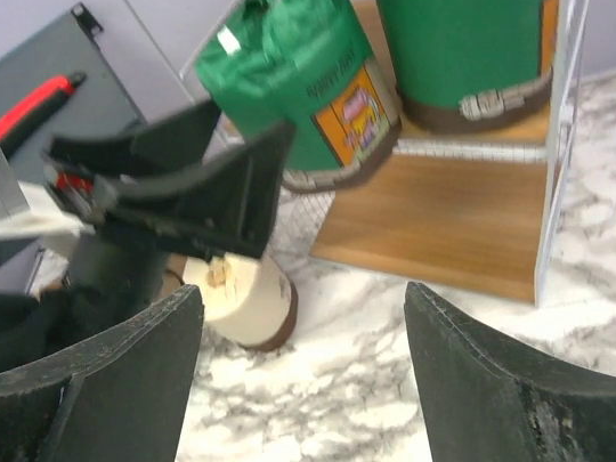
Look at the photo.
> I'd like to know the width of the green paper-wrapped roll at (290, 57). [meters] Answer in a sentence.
The width across the green paper-wrapped roll at (290, 57) works out to 0.098 m.
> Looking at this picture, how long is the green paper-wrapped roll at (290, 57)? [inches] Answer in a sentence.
The longest visible dimension of the green paper-wrapped roll at (290, 57) is 5.7 in.
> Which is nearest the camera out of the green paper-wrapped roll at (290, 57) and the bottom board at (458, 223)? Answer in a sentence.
Out of the green paper-wrapped roll at (290, 57) and the bottom board at (458, 223), closest to the camera is the green paper-wrapped roll.
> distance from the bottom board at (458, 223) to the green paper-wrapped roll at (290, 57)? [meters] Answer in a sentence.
The estimated distance from the green paper-wrapped roll at (290, 57) to the bottom board at (458, 223) is 0.374 m.
